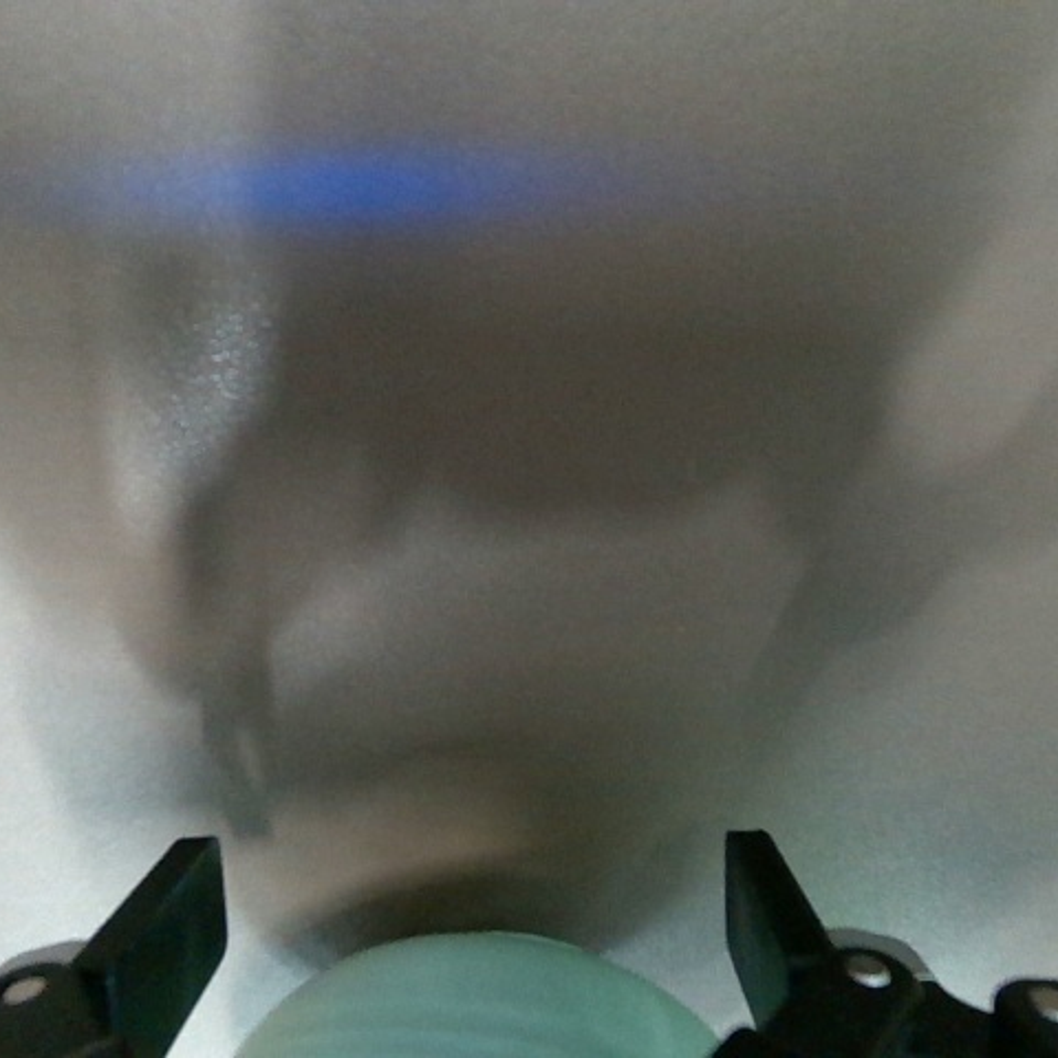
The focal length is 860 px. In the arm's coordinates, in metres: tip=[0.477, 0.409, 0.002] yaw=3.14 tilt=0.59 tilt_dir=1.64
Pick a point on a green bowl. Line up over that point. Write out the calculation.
Green bowl: pixel (466, 1012)
Going straight down, the gripper lands at: (478, 842)
Error right in the image ≈ -0.002 m
Error up in the image ≈ -0.004 m
Image right, in the arm's axes = (cos(yaw), sin(yaw)) = (cos(3.14), sin(3.14)) = (-1.000, 0.002)
Image up, in the arm's axes = (-sin(yaw), cos(yaw)) = (-0.002, -1.000)
Move = error right · image right + error up · image up = -0.002 · (-1.000, 0.002) + (-0.004) · (-0.002, -1.000) = (0.002, 0.004) m
New position = tip + move = (0.477, 0.409) + (0.002, 0.004) = (0.479, 0.413) m
Distance to move = √(0.002² + 0.004²) = 0.004 m
Already lined up (within 0.02 m)? 0.004 < 0.02, so yes
